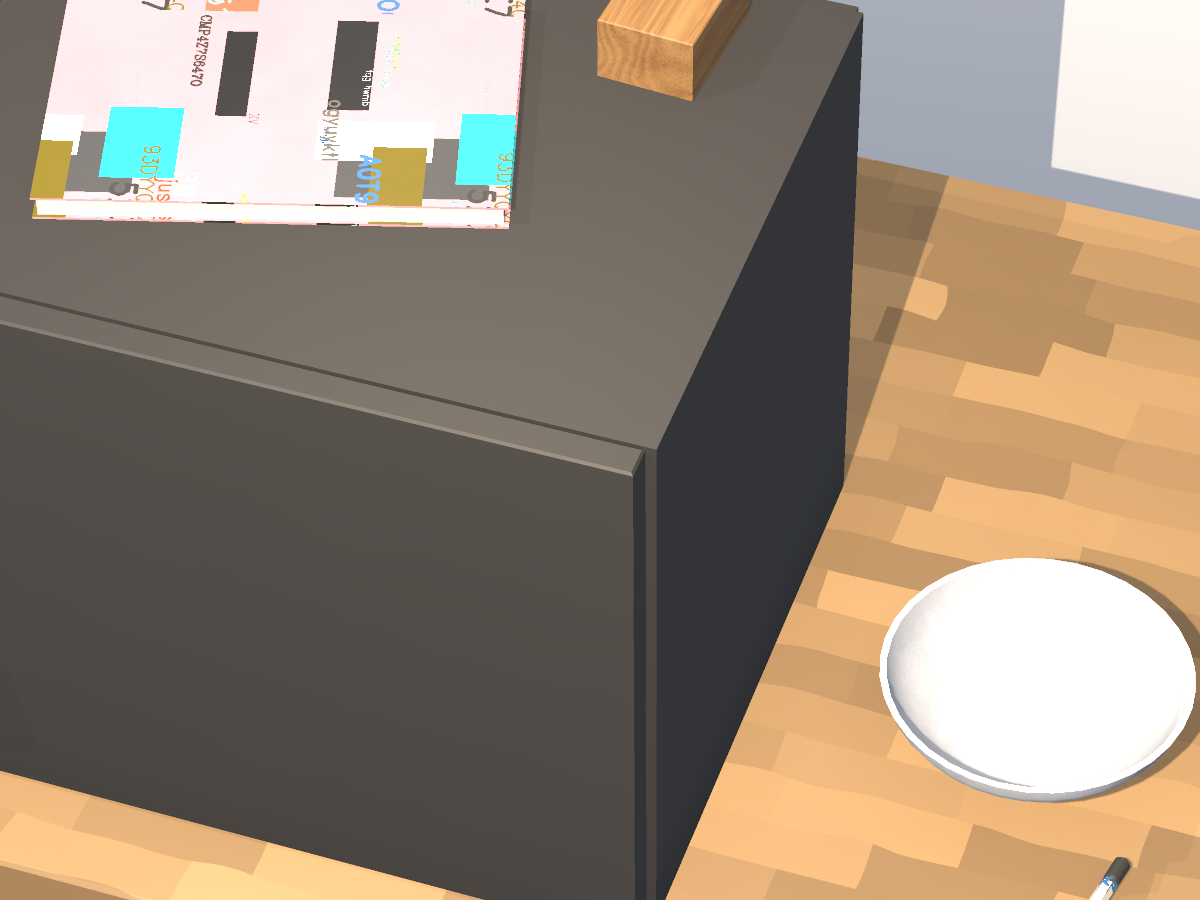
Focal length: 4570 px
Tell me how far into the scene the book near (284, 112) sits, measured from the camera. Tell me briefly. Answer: Looks like 1.80 meters.
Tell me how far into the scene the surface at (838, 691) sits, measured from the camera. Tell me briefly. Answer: Looks like 1.96 meters.
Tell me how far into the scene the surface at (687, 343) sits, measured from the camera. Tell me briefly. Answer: Looks like 1.72 meters.
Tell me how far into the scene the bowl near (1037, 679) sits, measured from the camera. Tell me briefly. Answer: Looks like 1.96 meters.
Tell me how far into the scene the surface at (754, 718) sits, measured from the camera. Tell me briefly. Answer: Looks like 1.95 meters.
